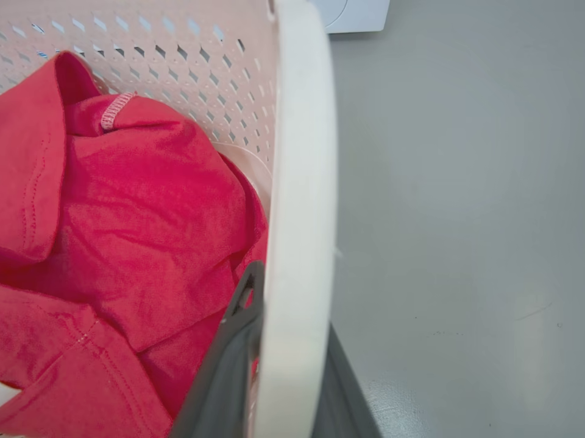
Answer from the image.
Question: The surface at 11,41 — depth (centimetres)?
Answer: 16.4 cm

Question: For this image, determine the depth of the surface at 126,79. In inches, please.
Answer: 7.4 in

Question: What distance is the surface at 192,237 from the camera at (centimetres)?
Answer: 15.6 cm

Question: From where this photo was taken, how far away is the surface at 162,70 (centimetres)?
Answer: 18.0 cm

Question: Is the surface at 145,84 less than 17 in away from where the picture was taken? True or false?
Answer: True

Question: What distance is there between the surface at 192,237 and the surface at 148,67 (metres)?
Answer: 0.108 m

